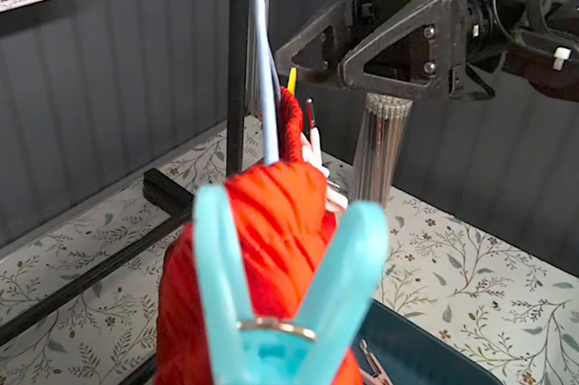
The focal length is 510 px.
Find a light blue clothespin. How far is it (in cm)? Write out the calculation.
Position in the image: (274, 361)
Edges: (205, 323), (361, 323)
Size in pixels = 361 - 205 = 156 px
Physical size ≈ 2.7 cm
Depth = focal length · physical size / size in pixels = 510 · 2.7 / 156 = 8.8 cm
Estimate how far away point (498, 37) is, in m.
0.381
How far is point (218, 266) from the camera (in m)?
0.094
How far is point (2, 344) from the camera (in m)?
0.600
